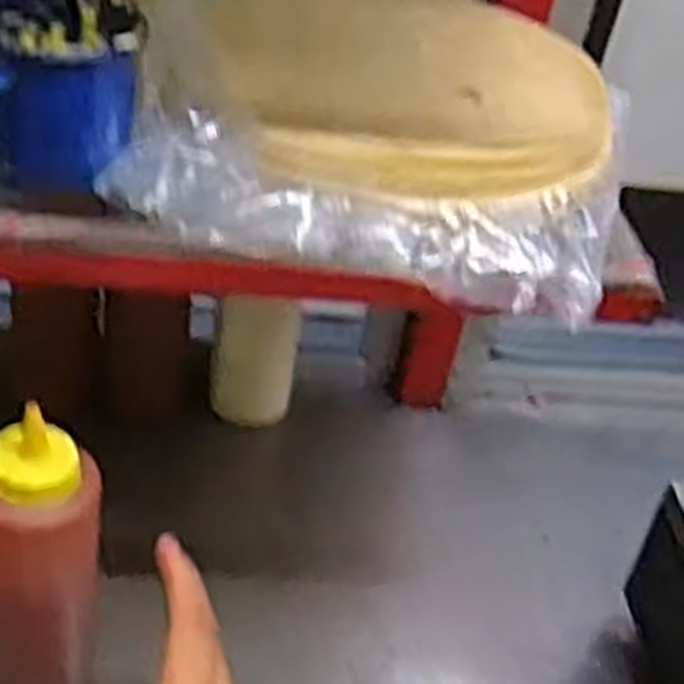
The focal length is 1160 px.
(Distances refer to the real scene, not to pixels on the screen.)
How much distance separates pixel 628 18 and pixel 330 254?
1.169ft

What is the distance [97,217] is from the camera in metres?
0.496

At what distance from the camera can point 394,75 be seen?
0.595 metres

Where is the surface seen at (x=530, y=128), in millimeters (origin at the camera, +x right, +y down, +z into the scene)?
(90, -103, 569)

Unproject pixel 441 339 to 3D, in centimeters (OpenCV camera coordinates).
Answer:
(7.4, -0.2, 87.8)

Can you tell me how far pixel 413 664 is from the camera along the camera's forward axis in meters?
0.705

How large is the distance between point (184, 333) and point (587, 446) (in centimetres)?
32.3

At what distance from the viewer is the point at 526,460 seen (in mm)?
888

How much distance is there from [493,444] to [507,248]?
1.326 feet

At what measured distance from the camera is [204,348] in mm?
830

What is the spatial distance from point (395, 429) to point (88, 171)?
440 mm

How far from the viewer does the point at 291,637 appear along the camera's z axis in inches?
27.55

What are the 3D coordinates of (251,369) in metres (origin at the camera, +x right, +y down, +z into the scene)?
(-0.065, 0.019, 0.832)

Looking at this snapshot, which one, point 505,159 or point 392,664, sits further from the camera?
point 392,664

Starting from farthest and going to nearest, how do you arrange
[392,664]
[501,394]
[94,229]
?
1. [501,394]
2. [392,664]
3. [94,229]

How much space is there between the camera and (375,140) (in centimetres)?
53.2

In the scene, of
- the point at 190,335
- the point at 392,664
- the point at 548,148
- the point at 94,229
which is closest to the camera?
the point at 94,229

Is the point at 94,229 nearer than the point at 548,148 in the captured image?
Yes

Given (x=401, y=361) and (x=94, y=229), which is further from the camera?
(x=401, y=361)

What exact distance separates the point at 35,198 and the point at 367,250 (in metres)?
0.143

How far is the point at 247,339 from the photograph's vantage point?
2.702 ft

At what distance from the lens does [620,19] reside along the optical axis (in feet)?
2.450

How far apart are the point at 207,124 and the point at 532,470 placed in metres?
0.464
